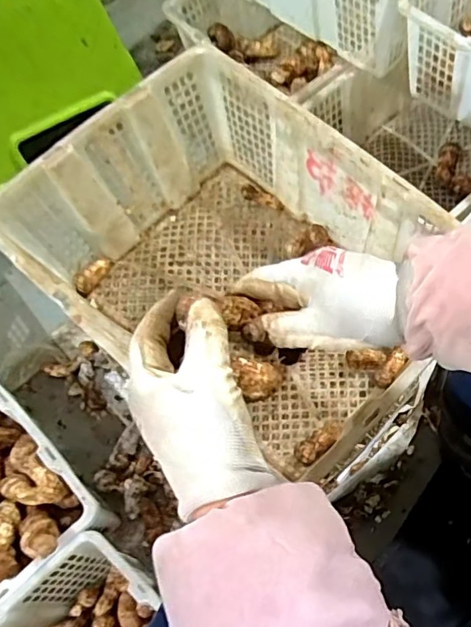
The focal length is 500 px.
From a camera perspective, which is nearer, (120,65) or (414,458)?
(414,458)

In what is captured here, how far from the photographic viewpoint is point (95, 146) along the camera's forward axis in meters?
0.72

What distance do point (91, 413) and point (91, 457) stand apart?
7.7cm

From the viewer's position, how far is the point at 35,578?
0.69 meters

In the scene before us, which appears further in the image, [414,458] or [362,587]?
[414,458]

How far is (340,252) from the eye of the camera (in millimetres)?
368

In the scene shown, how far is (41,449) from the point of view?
0.77 m

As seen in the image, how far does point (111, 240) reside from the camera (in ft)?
2.57

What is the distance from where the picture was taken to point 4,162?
121.4 centimetres

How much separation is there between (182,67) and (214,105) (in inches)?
2.47

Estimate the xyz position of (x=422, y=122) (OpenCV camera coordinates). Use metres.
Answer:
(0.429, -0.411, 1.151)

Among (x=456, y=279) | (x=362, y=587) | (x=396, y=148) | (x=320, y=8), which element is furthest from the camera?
(x=396, y=148)

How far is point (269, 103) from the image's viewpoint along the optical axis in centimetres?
68.9

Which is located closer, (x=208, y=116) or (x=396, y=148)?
(x=208, y=116)

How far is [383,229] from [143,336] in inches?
15.28

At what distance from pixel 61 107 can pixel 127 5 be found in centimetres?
45.2

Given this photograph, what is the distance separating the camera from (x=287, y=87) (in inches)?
45.44

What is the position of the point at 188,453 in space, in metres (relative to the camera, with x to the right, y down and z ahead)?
(-0.024, 0.083, 0.294)

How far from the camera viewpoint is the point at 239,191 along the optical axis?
828mm

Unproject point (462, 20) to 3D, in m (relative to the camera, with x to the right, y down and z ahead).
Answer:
(0.430, -0.527, 0.971)

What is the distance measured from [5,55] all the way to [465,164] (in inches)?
34.21

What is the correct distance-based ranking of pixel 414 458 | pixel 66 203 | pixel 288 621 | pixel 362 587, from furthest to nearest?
pixel 414 458, pixel 66 203, pixel 362 587, pixel 288 621

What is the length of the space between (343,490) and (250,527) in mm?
593
